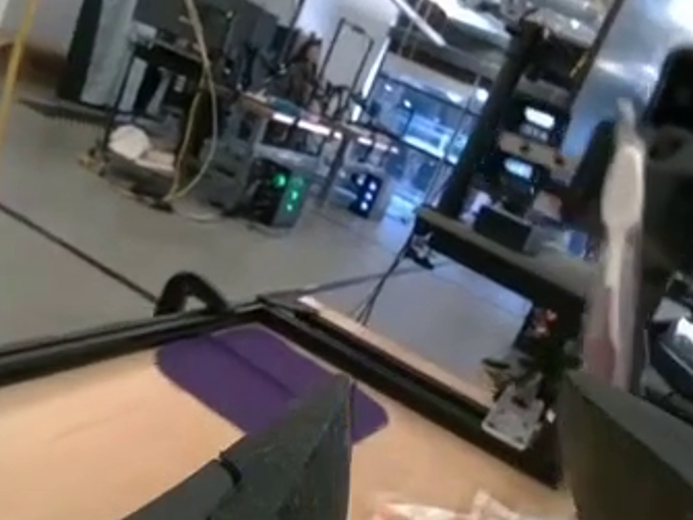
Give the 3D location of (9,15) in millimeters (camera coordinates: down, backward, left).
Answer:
(-2062, -5876, 2841)

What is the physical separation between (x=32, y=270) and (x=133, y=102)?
2553 mm

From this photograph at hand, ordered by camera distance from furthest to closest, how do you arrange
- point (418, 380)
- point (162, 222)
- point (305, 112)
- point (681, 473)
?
point (305, 112) > point (162, 222) > point (418, 380) > point (681, 473)

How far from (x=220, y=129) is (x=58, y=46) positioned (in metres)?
1.922

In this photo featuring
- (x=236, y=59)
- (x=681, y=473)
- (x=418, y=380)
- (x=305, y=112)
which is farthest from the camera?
(x=305, y=112)

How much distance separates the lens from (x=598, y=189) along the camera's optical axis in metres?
0.325

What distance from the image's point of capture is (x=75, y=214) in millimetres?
3709

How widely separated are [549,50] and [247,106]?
3878mm

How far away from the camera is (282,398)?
23.97 inches

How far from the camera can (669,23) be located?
117.5 centimetres

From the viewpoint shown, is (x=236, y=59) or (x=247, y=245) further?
(x=236, y=59)

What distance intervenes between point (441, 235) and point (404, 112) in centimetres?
404.0

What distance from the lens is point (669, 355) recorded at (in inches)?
40.19

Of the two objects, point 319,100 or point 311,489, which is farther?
point 319,100

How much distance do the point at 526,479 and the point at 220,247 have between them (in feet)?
11.966

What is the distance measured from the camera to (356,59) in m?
5.308

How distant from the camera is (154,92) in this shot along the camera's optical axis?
16.509ft

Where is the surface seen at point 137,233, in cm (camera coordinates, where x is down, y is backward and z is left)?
(-14.8, -381.4, 115.6)

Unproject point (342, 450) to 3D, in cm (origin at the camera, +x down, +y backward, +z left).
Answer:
(2.6, -9.1, 0.0)

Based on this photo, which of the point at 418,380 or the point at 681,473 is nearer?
the point at 681,473

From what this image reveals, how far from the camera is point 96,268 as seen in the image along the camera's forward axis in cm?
312.4

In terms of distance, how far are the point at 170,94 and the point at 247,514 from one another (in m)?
5.208

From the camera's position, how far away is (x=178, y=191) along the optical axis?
4.806m
